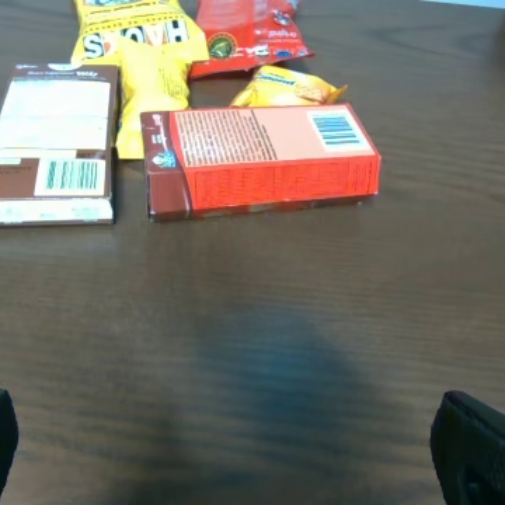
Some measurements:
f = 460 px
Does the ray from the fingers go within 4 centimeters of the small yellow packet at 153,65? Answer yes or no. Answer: no
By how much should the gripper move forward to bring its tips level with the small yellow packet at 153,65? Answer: ~11.3 inches
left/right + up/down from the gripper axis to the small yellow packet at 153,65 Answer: left by 1.9 inches, then up by 1.9 inches
